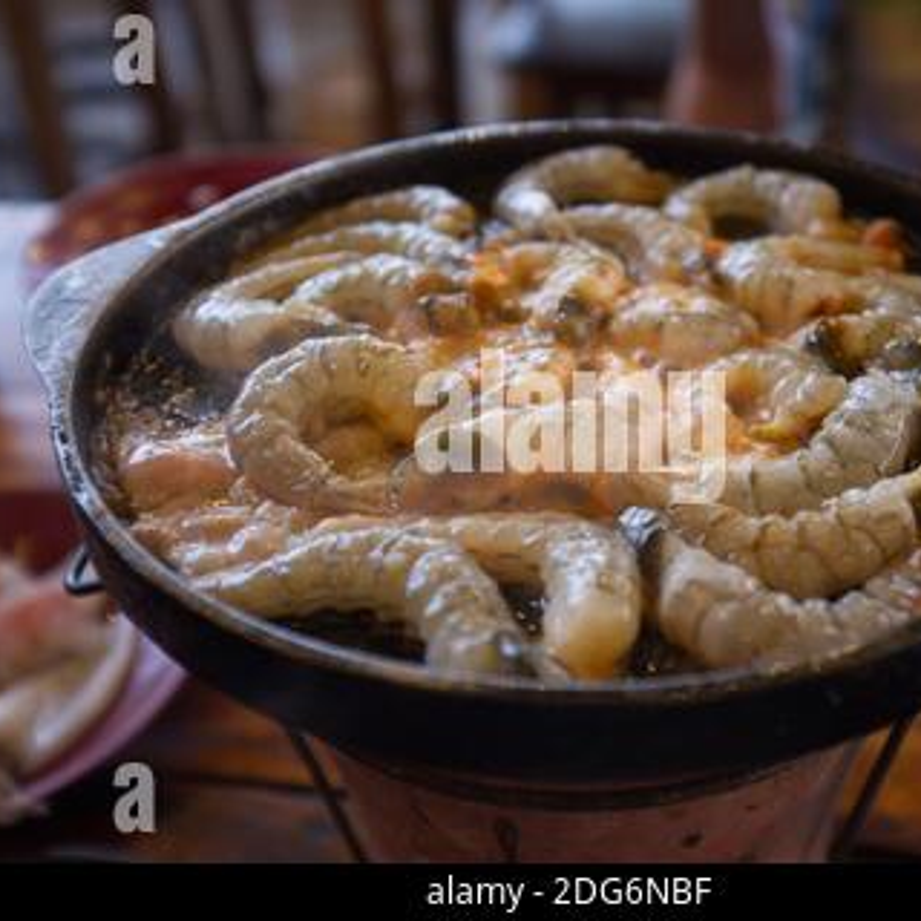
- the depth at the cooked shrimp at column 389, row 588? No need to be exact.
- approx. 0.49 m
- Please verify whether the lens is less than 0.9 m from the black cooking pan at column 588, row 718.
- yes
